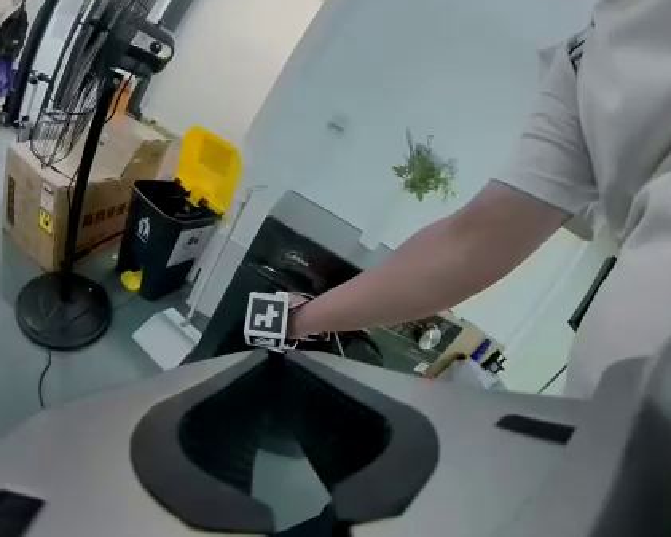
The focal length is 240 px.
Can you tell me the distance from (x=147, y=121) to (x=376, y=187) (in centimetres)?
154.3

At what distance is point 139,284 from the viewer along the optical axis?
97.1 cm

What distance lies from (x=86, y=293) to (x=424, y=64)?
1929mm

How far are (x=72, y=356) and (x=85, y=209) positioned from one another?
624mm

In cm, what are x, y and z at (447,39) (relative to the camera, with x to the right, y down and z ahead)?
(64.6, -112.9, 90.7)

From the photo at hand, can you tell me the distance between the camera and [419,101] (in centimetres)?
102.5

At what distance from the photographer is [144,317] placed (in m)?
0.910

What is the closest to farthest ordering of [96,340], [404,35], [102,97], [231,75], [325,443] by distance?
[325,443] → [102,97] → [96,340] → [404,35] → [231,75]

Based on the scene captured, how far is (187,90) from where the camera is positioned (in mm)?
1070

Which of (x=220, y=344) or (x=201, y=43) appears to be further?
(x=201, y=43)

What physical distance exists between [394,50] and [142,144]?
4.371 ft

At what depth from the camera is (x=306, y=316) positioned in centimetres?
37.7

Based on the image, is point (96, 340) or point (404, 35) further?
point (404, 35)

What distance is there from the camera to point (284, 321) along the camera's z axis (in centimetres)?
36.5

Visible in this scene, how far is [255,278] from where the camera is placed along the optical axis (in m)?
0.514

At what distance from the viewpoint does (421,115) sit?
105.2cm

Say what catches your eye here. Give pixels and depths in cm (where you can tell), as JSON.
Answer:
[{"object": "cardboard box", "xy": [51, 206]}, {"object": "standing fan", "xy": [115, 39], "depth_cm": 24.5}, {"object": "black bin", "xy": [169, 239], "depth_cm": 84.9}]

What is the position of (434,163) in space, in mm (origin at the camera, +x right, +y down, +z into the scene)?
(286, -284, 636)
